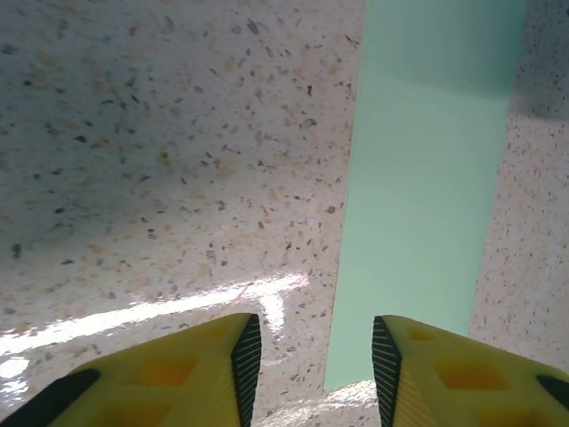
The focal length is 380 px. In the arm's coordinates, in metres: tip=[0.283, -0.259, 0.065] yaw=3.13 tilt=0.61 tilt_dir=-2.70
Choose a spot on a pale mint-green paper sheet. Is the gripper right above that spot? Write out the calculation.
Pale mint-green paper sheet: at (442, 34)
Spot straight below the gripper: (237, 258)
Offset right in the picture ≈ 0.099 m
Offset up in the picture ≈ 0.086 m
Picture right, in the arm's axes = (cos(yaw), sin(yaw)) = (cos(3.13), sin(3.13)) = (-1.000, 0.012)
Picture up, in the arm's axes = (-sin(yaw), cos(yaw)) = (-0.012, -1.000)
Move = offset right * picture right + offset up * picture up = 0.099 * (-1.000, 0.012) + 0.086 * (-0.012, -1.000) = (-0.100, -0.085) m
Target = tip + move = (0.283, -0.259) + (-0.100, -0.085) = (0.183, -0.344) m
Length of the move = sqrt((-0.100)^2 + (-0.085)^2) = 0.131 m
Lined up (within 0.02 m)? 0.131 >= 0.02, so no
